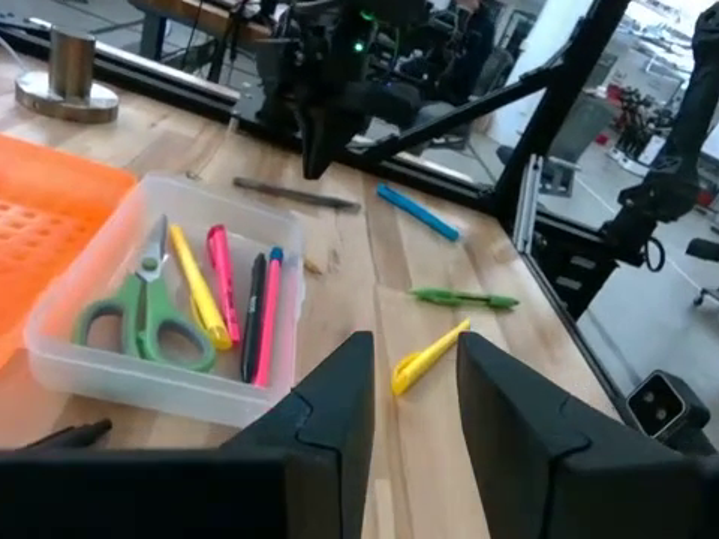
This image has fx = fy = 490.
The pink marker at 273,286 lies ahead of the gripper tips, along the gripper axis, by 9.9 inches.
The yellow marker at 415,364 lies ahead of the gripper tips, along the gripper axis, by 8.6 inches.
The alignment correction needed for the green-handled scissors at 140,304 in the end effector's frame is 6.3 inches left and 2.6 inches down.
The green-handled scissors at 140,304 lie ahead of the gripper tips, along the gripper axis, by 7.0 inches.
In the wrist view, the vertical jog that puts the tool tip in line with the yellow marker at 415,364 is 5.1 inches down.
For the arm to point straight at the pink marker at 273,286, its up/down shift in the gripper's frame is 3.2 inches down.
